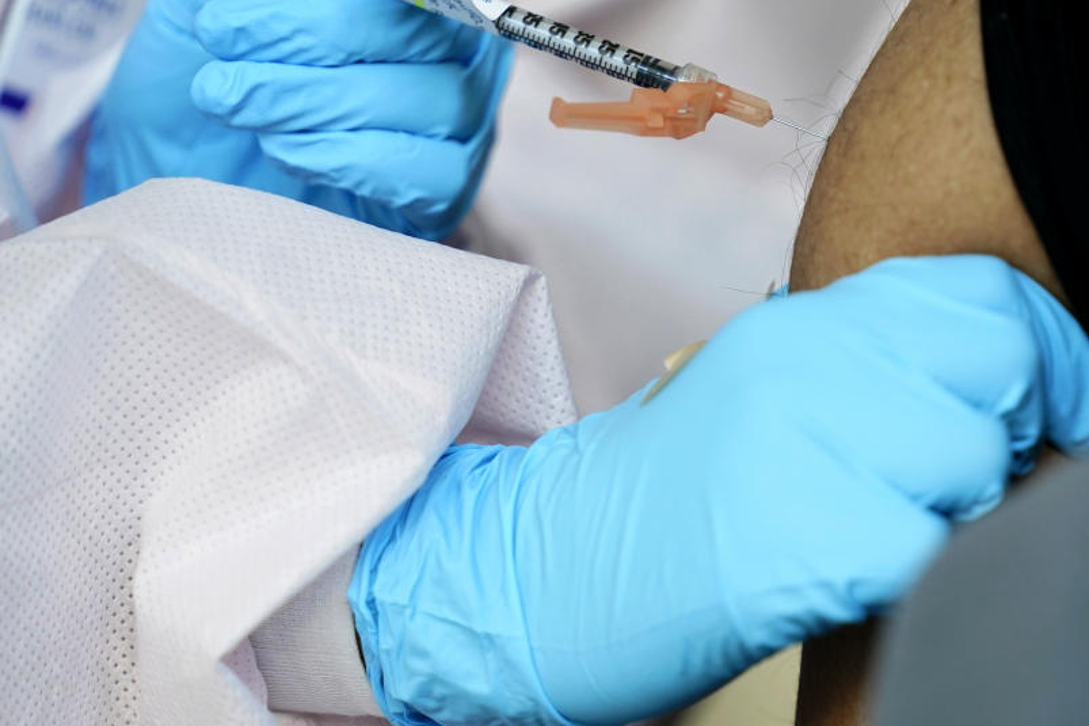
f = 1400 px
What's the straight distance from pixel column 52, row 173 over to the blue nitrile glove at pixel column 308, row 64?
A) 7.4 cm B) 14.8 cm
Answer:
A
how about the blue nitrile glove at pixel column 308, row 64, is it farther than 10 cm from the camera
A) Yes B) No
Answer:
A
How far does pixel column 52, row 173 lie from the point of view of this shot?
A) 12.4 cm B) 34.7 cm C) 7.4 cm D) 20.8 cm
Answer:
B
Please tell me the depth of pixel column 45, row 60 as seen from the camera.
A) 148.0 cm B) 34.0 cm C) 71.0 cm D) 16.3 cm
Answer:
B
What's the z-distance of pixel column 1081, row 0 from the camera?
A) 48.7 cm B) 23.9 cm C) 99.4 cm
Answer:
B
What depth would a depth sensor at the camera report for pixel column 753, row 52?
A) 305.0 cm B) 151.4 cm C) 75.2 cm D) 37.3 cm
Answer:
D
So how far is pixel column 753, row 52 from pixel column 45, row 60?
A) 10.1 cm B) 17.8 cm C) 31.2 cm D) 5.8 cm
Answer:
B
